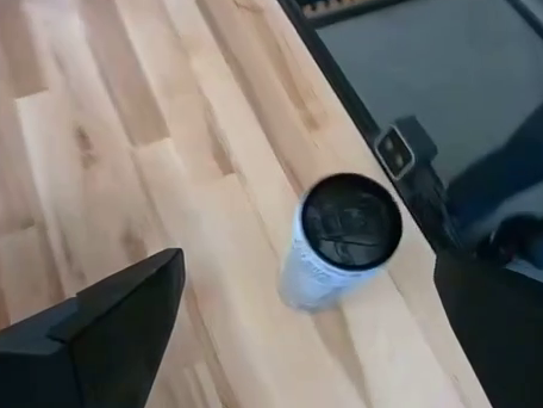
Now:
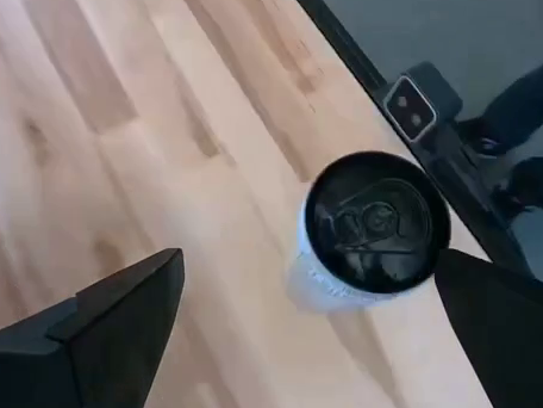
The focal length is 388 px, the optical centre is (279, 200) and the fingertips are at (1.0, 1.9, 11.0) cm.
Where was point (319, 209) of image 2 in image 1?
[310, 210]
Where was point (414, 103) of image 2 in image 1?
[398, 147]
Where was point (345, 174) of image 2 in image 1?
[332, 187]
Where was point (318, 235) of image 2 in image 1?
[309, 228]
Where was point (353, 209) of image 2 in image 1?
[334, 212]
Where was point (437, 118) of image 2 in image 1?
[415, 160]
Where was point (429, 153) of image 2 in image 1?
[409, 189]
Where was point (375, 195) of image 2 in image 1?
[351, 203]
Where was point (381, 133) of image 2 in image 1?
[370, 168]
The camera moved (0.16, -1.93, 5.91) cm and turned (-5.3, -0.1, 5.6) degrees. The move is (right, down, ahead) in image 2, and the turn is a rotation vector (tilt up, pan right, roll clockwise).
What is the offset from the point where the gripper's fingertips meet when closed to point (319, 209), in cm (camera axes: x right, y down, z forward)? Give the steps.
Same point in image 1: (310, 210)
Lens distortion: small
Corrected for the turn = (310, 210) rotated by (5.3, 0.1, -5.6) degrees = (310, 171)
Parallax in y = 171 - 209 = -38 px
Pixels from centre = 171 - 200 = -29 px
Depth = (focal length * move down - pixels from centre * move ahead) / parallax = (388 * (-1.93) - (-29) * 5.91) / (-38) = (-748.84 - (-171.39)) / (-38) = -577.45 / (-38) = 15.2 cm
Right of the camera = (x - centre x) * depth / focal length = (319 - 279) * 15.2 / 388 = 1.6 cm
Down from the camera = (y - centre y) * depth / focal length = (209 - 200) * 15.2 / 388 = 0.4 cm
Offset = (right, down, depth) - fingertips = (1.6, 0.4, 15.2) - (1.0, 1.9, 11.0) = (0.6, -1.5, 4.2) cm
Between the fingers? no
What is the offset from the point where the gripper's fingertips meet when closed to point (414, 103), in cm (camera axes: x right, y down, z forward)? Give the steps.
Same point in image 1: (398, 147)
Lens distortion: small
Corrected for the turn = (398, 147) rotated by (5.3, 0.1, -5.6) degrees = (393, 98)
Parallax in x = 393 - 414 = -21 px
Pixels from centre = 393 - 279 = 114 px
Depth = (focal length * move right - pixels from centre * move ahead) / parallax = (388 * 0.16 - 114 * 5.91) / (-21) = (62.08 - 673.74) / (-21) = -611.66 / (-21) = 29.1 cm
Right of the camera = (x - centre x) * depth / focal length = (414 - 279) * 29.1 / 388 = 10.1 cm
Down from the camera = (y - centre y) * depth / focal length = (103 - 200) * 29.1 / 388 = -7.3 cm
Offset = (right, down, depth) - fingertips = (10.1, -7.3, 29.1) - (1.0, 1.9, 11.0) = (9.1, -9.2, 18.1) cm
Between the fingers? no
